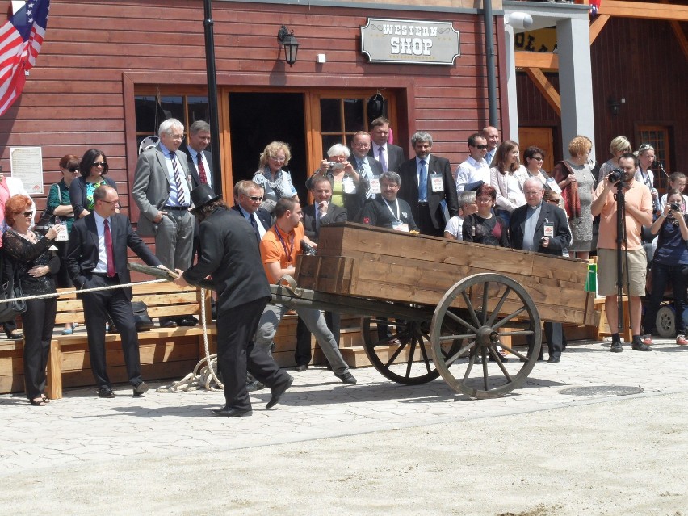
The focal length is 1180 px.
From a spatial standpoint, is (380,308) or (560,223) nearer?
(380,308)

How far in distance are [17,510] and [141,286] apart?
5452 mm

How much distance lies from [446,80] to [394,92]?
29.9 inches

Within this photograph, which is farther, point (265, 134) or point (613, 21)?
point (613, 21)

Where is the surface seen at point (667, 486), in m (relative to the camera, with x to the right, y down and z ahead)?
(1.59, 1.12, 5.79)

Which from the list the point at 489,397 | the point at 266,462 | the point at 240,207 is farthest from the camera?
the point at 240,207

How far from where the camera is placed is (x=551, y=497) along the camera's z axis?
5680 mm

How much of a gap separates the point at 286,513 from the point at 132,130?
867 cm

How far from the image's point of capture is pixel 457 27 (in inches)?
620

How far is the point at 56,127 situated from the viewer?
1308 cm

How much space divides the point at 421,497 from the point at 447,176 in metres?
6.97

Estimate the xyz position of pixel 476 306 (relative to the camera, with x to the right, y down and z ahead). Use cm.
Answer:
(104, 38, 921)

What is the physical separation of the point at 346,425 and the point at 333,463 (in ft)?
4.56

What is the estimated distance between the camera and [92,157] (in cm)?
1093

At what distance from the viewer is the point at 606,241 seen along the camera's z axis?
12.5 metres

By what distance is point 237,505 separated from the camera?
5.69 m

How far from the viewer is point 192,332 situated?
10812 millimetres

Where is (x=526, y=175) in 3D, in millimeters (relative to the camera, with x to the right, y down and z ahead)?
(1902, -860, 12305)

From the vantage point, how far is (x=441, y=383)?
1024 centimetres

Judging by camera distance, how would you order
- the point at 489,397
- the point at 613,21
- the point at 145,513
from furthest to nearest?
the point at 613,21 → the point at 489,397 → the point at 145,513

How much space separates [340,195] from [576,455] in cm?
547

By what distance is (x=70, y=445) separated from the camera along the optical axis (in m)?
7.66

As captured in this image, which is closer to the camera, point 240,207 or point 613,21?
point 240,207
